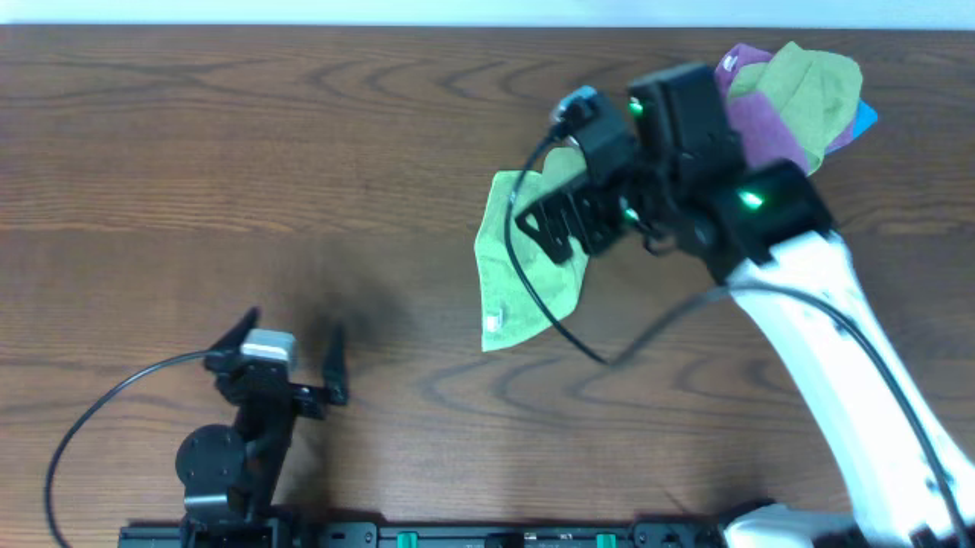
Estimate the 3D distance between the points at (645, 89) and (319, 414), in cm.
45.0
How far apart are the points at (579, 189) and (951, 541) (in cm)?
35.6
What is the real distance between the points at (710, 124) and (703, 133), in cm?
0.8
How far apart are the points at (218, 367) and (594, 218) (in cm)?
39.6
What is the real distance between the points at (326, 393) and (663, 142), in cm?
41.9
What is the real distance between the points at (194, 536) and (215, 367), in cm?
15.9
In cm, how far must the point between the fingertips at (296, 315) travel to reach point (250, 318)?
4.7
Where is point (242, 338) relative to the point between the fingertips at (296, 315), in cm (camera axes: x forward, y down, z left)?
-0.8, 2.4, 5.5
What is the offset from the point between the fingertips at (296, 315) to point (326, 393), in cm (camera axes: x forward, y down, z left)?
-3.3, 7.8, -4.0
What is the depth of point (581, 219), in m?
0.59
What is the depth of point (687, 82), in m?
0.48
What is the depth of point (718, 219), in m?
0.45
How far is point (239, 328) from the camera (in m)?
0.71
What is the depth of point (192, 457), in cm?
57.2
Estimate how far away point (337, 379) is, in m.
0.69
